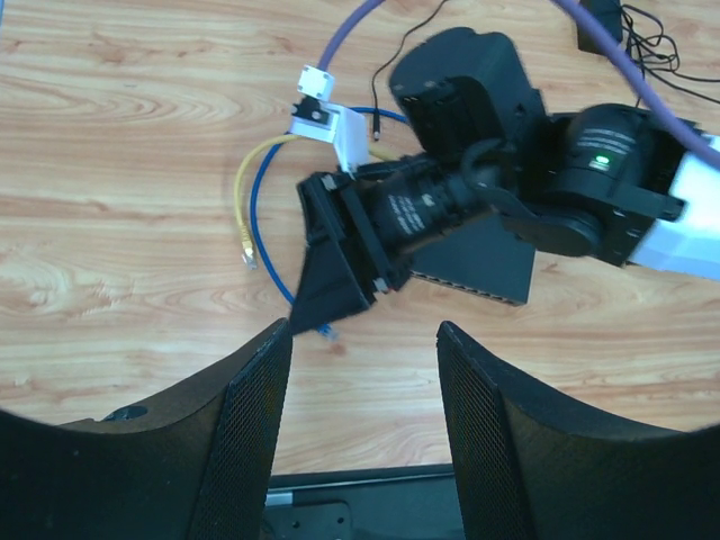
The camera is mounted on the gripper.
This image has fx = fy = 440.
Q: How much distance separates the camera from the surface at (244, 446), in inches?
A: Its depth is about 3.7 inches.
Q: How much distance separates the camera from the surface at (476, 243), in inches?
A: Its depth is about 18.3 inches.
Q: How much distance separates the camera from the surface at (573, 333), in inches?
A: Its depth is about 19.4 inches.
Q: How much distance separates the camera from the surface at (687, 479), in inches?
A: Its depth is about 1.5 inches.
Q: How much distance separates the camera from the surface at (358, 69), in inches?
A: Its depth is about 20.1 inches.
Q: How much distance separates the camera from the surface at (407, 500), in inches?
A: Its depth is about 16.5 inches.
